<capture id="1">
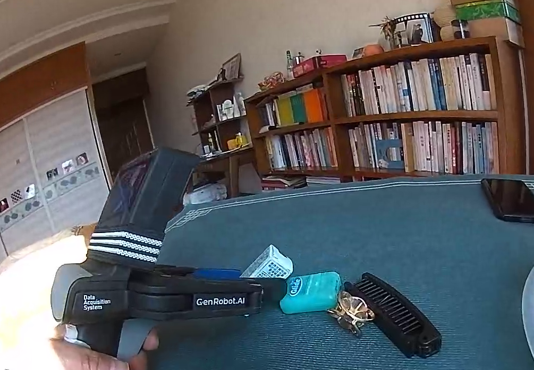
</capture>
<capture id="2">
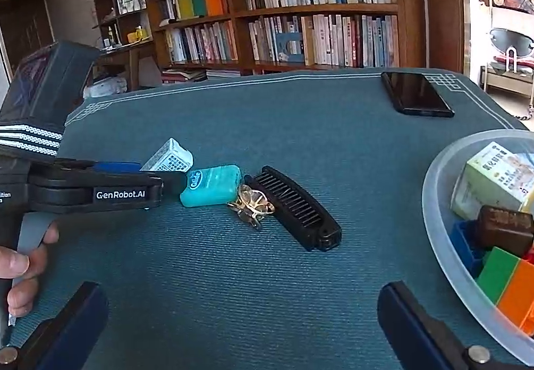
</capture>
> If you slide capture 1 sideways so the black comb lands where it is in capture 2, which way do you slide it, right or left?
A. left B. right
A
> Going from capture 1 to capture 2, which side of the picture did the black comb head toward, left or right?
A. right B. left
B
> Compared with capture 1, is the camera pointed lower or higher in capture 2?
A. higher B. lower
B
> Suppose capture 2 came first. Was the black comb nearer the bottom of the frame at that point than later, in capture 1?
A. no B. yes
A
